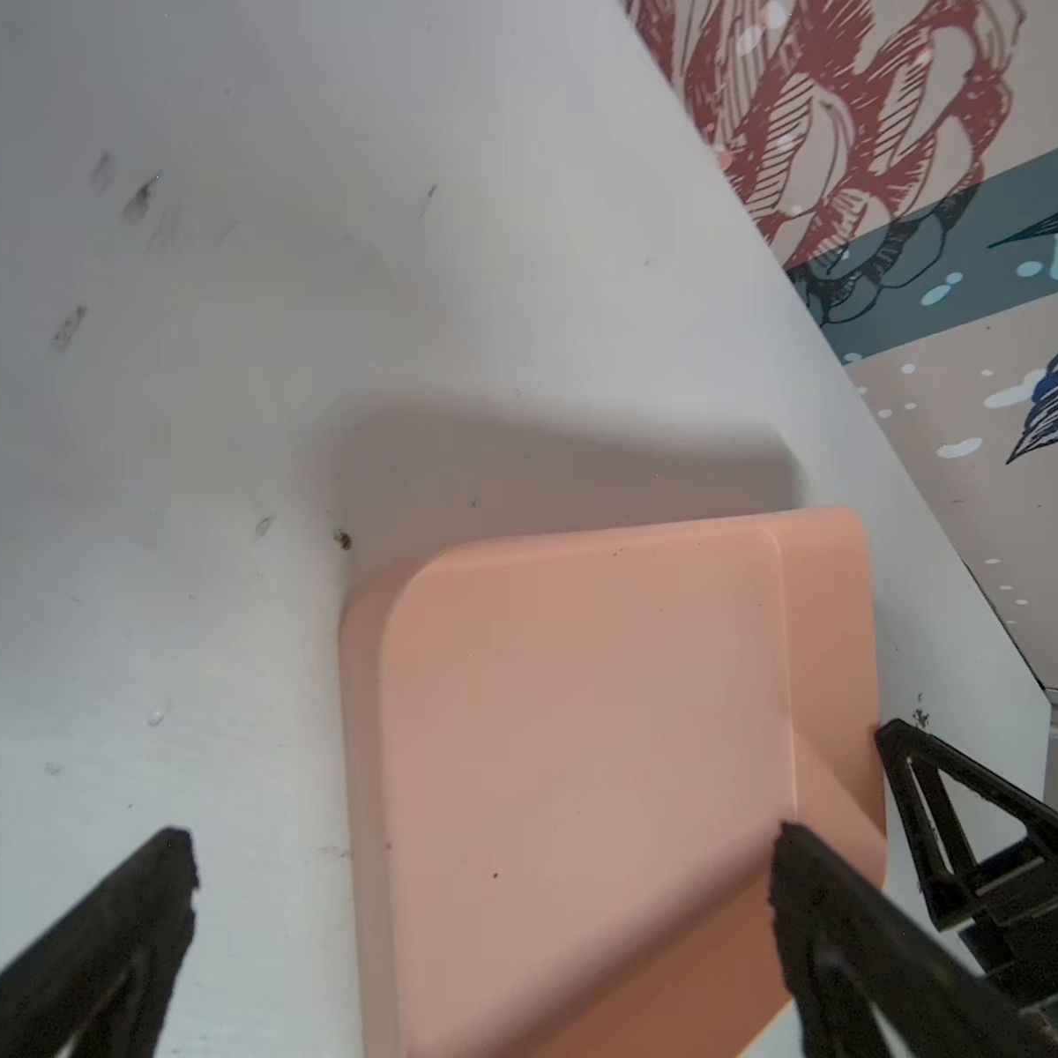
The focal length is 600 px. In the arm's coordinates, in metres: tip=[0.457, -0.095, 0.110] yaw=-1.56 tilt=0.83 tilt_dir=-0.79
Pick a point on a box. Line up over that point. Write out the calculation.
Box: at (599, 713)
Going straight down, the gripper lands at: (278, 731)
Gap right in the image: about 0.127 m
Gap up in the image: about -0.012 m (measured in the arm's xy plane; from this camera angle, the point appears above the landing spot)
Image right, in the arm's axes = (cos(yaw), sin(yaw)) = (cos(-1.56), sin(-1.56)) = (0.011, -1.000)
Image up, in the arm's axes = (-sin(yaw), cos(yaw)) = (1.000, 0.011)
Move = gap right * image right + gap up * image up = 0.127 * (0.011, -1.000) + (-0.012) * (1.000, 0.011) = (-0.011, -0.127) m
New position = tip + move = (0.457, -0.095) + (-0.011, -0.127) = (0.446, -0.222) m
Distance to move = sqrt((-0.011)^2 + (-0.127)^2) = 0.127 m
Lined up before moving (within 0.02 m)? 0.127 >= 0.02, so no
